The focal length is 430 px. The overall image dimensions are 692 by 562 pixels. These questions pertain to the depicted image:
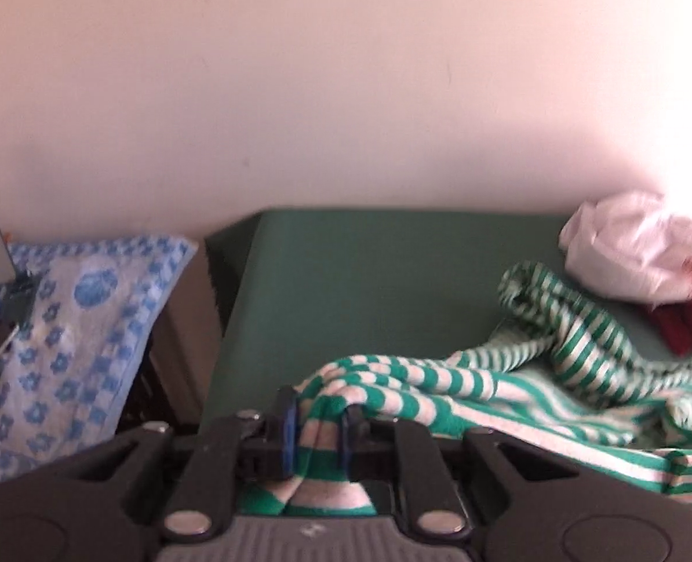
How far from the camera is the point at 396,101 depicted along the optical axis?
1.885ft

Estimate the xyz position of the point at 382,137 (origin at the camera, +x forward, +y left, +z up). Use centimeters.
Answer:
(61.0, -5.6, 21.1)

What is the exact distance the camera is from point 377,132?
60.5 cm

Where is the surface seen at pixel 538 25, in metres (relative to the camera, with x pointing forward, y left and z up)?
(0.497, -0.284, 0.368)

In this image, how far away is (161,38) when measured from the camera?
0.492 m

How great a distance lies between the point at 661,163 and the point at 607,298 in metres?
0.364

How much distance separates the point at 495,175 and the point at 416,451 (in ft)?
2.124

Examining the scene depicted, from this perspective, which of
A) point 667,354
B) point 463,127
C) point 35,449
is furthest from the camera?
point 463,127

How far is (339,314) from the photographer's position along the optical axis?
477 millimetres

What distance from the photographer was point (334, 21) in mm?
499

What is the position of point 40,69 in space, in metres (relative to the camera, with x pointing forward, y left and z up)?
(0.487, 0.468, 0.338)

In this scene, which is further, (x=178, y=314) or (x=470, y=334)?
(x=178, y=314)

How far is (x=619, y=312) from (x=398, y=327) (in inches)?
12.01

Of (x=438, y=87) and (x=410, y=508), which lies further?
(x=438, y=87)

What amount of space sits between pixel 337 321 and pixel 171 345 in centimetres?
51.5

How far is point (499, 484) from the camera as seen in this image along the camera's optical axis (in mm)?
67

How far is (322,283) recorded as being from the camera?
519mm

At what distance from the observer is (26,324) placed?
0.467 metres

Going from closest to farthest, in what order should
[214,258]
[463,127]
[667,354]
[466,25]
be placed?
[667,354] → [466,25] → [463,127] → [214,258]

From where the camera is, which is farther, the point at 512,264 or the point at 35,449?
the point at 512,264

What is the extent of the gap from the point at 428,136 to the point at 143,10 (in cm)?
45.3

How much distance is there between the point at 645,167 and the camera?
635 millimetres

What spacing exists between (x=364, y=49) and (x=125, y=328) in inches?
18.80
